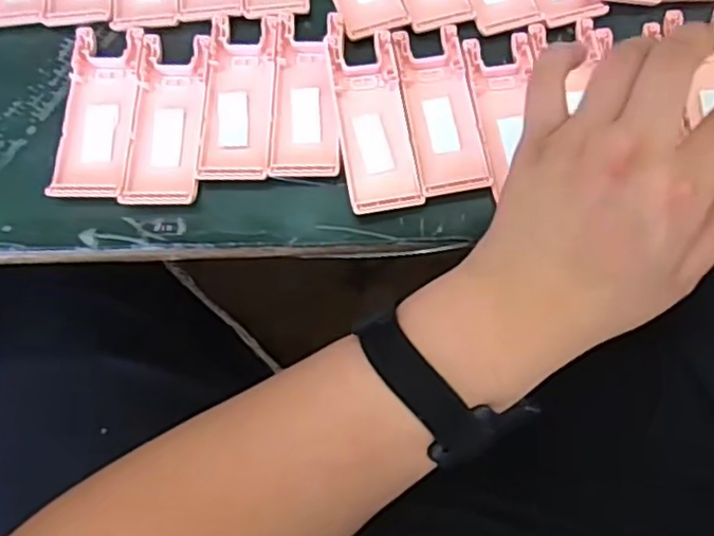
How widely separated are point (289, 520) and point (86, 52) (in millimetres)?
284

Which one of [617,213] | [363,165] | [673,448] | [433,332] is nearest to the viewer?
[617,213]

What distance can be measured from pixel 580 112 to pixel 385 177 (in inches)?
4.53

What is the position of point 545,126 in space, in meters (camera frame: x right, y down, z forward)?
(0.091, -0.068, 0.328)

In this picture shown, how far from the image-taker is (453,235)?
38.7 cm

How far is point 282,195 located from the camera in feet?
1.305

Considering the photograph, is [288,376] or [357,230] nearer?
[288,376]

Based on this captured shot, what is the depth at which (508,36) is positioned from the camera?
0.407 meters

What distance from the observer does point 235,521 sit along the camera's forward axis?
1.081 ft

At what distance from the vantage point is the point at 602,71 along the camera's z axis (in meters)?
0.314

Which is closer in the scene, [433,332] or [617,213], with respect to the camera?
[617,213]

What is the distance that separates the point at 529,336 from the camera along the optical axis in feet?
1.040

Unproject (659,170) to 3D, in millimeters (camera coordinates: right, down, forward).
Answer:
(131, -43, 295)

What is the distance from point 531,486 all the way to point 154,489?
0.815 feet

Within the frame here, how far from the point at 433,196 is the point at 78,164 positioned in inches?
7.78

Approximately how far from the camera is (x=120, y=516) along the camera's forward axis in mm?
335

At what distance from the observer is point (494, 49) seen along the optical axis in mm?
407

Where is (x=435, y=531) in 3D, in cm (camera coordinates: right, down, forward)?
(4.9, 15.4, 44.0)

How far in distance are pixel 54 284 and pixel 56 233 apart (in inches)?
5.91

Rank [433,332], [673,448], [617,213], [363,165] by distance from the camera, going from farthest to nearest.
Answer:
1. [673,448]
2. [363,165]
3. [433,332]
4. [617,213]

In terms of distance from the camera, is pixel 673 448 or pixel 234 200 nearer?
pixel 234 200

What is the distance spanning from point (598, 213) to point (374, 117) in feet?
0.485

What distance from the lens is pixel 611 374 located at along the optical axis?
18.61 inches
